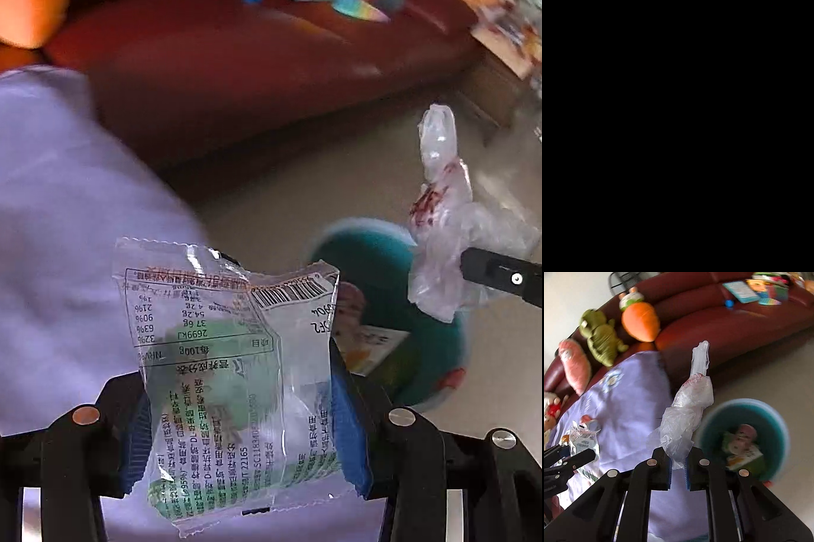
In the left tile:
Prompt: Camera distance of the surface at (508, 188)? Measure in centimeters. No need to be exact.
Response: The depth is 148 cm.

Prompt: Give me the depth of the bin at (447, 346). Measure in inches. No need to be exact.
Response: 16 in.

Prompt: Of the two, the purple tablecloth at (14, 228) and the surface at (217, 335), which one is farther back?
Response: Looks like the purple tablecloth at (14, 228).

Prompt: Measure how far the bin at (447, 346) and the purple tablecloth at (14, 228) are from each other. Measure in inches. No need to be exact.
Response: Around 19 in, point to point.

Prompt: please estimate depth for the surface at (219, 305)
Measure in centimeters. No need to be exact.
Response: It's roughly 10 cm from the lens.

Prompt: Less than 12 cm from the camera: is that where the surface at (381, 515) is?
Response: no

